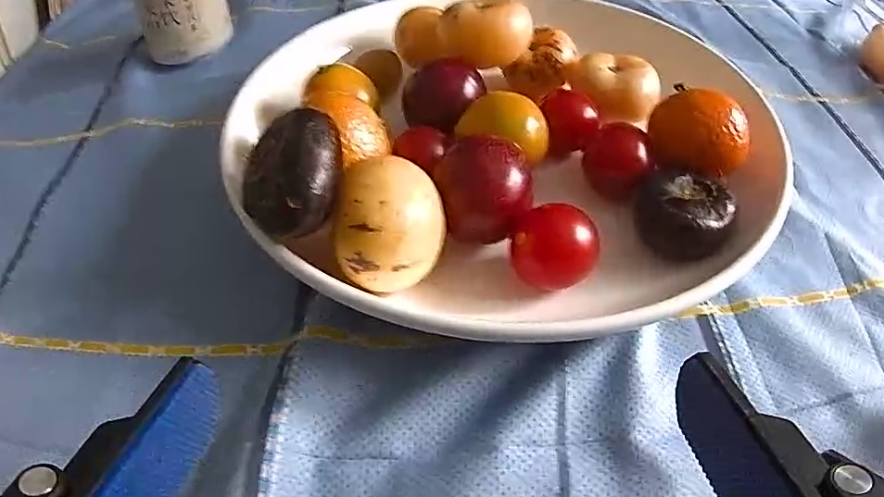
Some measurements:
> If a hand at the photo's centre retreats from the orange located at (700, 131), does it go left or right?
Left
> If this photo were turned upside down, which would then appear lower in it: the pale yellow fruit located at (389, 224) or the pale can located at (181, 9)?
The pale can
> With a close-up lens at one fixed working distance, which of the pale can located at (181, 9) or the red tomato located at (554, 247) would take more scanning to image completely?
The pale can
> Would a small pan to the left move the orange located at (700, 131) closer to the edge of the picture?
Yes
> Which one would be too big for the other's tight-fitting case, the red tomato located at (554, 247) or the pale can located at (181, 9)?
The pale can
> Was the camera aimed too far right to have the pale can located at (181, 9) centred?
Yes
